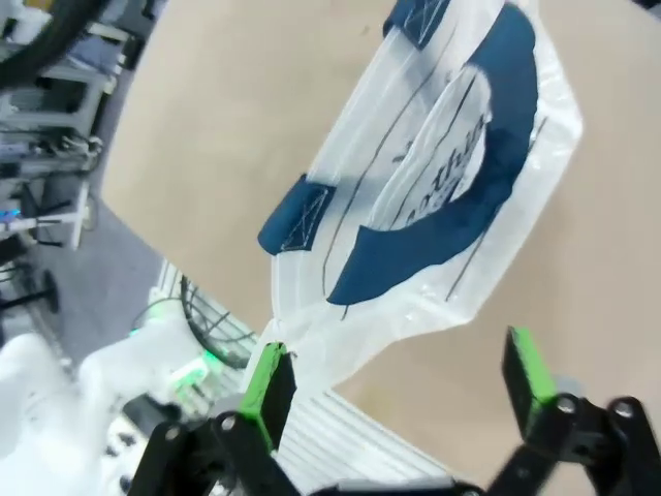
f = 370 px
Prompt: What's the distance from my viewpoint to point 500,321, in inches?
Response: About 14.5 inches

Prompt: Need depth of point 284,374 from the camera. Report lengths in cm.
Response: About 12.8 centimeters

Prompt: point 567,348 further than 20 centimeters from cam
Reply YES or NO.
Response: YES

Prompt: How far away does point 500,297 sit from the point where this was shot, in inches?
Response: About 14.4 inches

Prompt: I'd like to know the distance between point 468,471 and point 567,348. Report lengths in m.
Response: About 0.210 meters

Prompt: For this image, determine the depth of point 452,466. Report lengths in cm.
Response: About 41.9 centimeters

